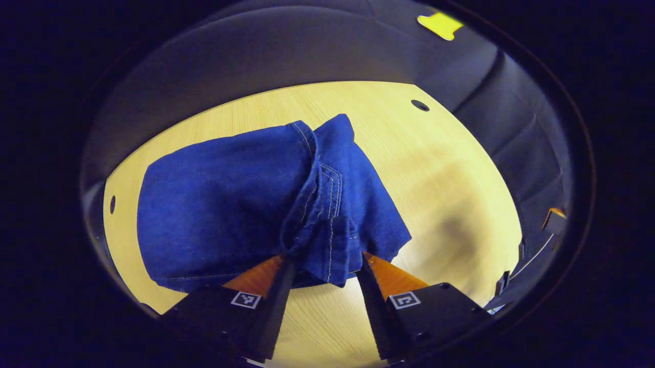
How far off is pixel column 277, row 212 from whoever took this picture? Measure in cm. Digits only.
15.0

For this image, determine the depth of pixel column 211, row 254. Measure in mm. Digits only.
119

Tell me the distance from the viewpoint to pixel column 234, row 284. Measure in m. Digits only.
0.062

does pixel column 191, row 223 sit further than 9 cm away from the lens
yes

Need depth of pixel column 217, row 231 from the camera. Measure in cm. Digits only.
13.1

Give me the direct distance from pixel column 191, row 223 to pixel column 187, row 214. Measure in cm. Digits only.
1.4

